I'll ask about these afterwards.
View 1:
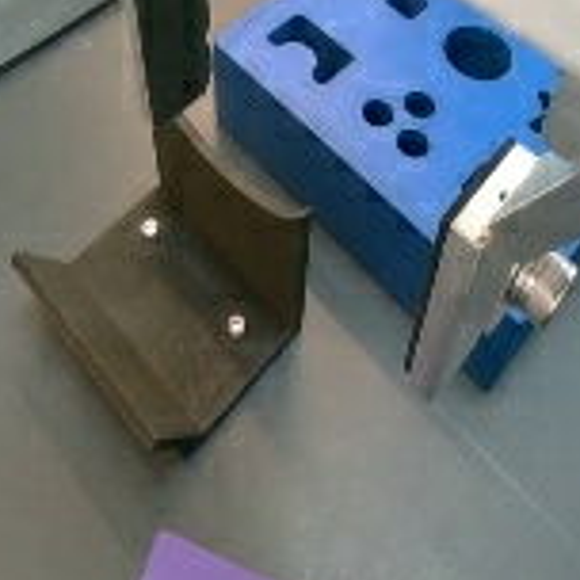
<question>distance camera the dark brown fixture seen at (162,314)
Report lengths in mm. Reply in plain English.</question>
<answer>About 334 millimetres from the camera.</answer>
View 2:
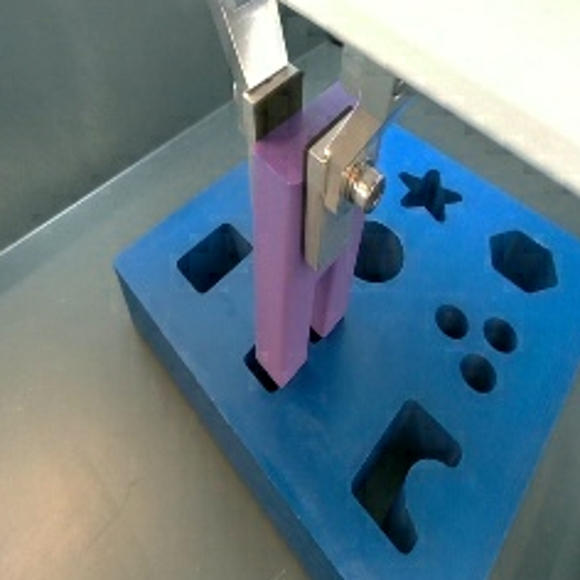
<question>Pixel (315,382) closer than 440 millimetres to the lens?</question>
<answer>Yes</answer>
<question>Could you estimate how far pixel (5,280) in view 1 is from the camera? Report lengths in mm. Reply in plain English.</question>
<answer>349 millimetres or so.</answer>
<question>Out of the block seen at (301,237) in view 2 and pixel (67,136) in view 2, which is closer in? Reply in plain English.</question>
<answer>The block seen at (301,237) in view 2.</answer>
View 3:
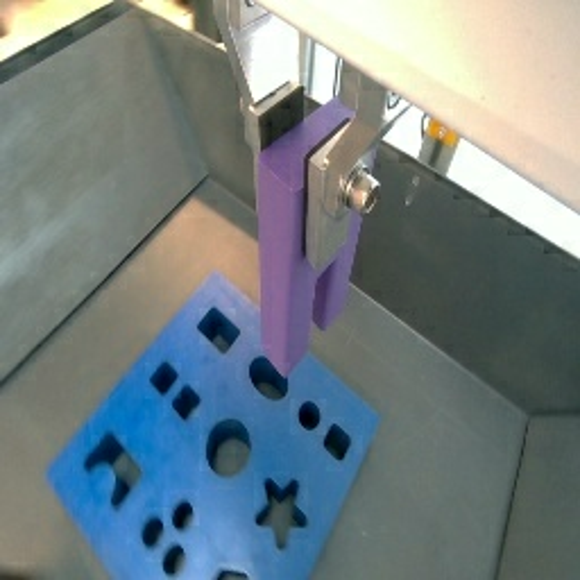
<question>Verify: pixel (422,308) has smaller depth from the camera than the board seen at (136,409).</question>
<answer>No</answer>
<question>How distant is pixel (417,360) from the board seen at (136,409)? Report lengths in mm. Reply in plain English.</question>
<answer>My estimate is 327 millimetres.</answer>
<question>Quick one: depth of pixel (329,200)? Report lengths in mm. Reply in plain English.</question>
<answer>123 millimetres.</answer>
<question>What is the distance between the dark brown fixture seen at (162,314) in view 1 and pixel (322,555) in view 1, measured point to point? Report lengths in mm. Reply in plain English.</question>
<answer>Best guess: 133 millimetres.</answer>
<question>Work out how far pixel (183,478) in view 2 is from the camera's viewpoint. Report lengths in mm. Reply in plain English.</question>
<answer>I'd say 219 millimetres.</answer>
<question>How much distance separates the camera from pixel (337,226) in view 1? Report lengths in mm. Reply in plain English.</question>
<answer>I'd estimate 368 millimetres.</answer>
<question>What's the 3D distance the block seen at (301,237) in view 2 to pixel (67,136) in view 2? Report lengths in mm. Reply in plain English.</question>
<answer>About 272 millimetres apart.</answer>
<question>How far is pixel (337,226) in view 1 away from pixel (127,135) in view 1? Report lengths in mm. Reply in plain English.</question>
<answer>Straight line: 156 millimetres.</answer>
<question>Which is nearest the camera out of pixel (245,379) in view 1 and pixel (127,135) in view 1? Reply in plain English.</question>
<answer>Pixel (245,379) in view 1 is the nearer one.</answer>
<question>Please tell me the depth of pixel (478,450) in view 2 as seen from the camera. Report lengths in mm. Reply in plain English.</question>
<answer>181 millimetres or so.</answer>
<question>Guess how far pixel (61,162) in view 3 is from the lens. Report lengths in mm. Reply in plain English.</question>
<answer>Its depth is about 442 millimetres.</answer>
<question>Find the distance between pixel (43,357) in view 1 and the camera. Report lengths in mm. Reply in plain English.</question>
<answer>About 326 millimetres.</answer>
